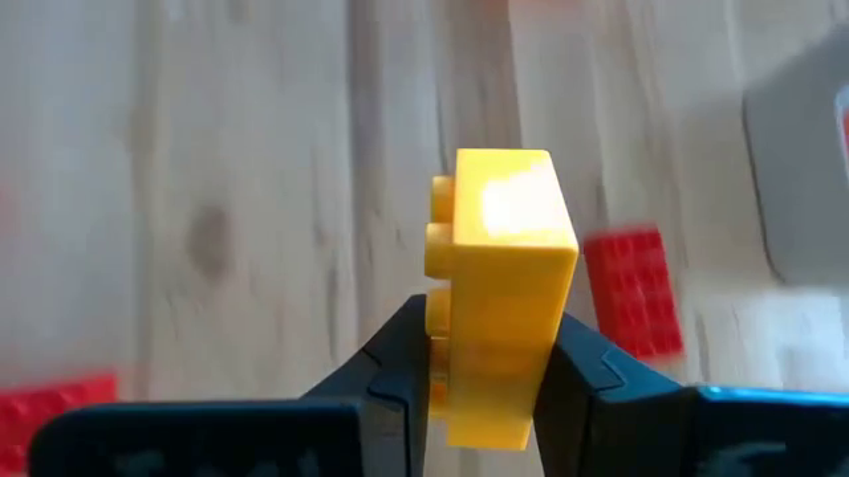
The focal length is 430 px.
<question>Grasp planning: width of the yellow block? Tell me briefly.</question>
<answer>The breadth of the yellow block is about 2.6 centimetres.</answer>
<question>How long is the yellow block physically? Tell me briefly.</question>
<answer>Lengthwise, the yellow block comes in at around 6.6 centimetres.</answer>
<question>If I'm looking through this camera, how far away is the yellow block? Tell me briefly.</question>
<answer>In this image, the depth of the yellow block is roughly 7.2 centimetres.</answer>
